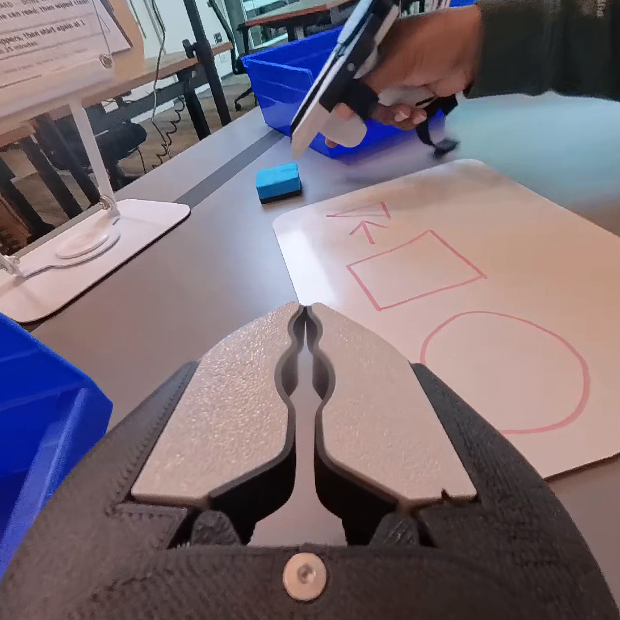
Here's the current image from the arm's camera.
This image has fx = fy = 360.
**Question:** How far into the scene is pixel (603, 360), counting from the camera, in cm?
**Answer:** 19.2 cm.

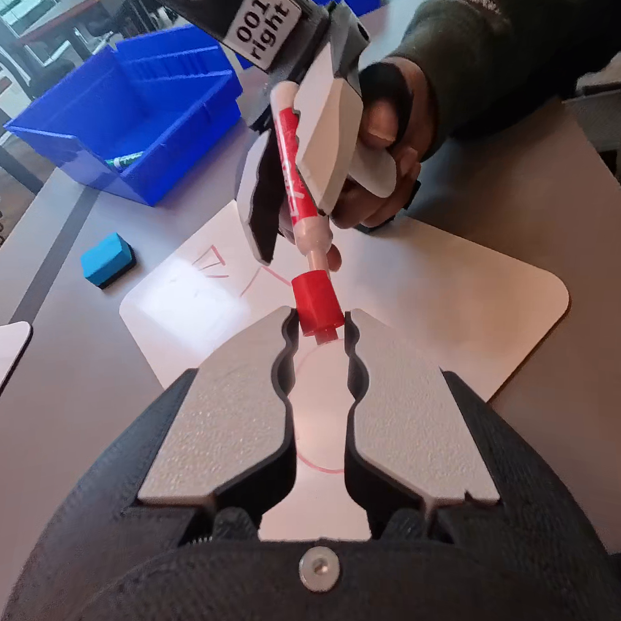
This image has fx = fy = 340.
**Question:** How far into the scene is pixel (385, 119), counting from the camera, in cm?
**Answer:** 16.1 cm.

